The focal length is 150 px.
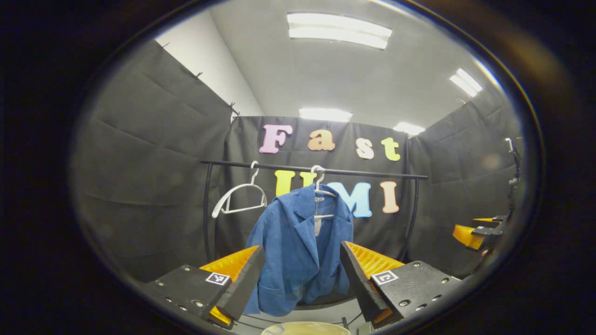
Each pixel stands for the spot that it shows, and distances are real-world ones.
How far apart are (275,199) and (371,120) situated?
3401mm

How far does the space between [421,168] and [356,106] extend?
2.391 metres

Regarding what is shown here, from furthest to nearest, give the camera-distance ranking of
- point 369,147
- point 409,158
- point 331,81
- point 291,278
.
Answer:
point 331,81, point 369,147, point 409,158, point 291,278

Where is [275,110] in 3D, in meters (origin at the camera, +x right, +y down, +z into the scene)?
(-0.570, -1.657, 3.343)

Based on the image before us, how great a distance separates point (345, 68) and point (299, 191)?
2452 millimetres

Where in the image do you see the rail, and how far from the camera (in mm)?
[363, 173], 550 mm

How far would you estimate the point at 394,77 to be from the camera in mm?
1589

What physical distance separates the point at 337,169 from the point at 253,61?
245.6cm

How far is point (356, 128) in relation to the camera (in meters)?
1.440

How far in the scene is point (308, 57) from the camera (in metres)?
1.706

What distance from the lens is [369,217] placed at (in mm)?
1096

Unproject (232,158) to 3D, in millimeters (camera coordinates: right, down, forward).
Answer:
(-635, -116, 1316)

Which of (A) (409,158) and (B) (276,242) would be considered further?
(A) (409,158)

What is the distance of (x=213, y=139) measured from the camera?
4.043ft

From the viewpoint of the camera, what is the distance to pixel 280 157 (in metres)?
1.366

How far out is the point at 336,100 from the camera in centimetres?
268.2

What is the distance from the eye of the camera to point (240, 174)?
129.4 centimetres

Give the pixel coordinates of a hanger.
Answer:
(319,191)

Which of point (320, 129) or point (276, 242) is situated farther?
point (320, 129)
